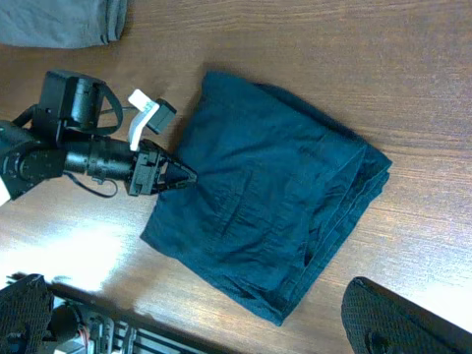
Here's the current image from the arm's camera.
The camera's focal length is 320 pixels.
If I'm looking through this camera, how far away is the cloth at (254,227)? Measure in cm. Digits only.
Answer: 45.0
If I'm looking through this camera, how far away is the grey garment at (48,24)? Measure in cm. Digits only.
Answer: 60.7
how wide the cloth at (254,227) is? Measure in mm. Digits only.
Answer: 270
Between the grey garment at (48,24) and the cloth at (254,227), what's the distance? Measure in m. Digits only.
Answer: 0.539
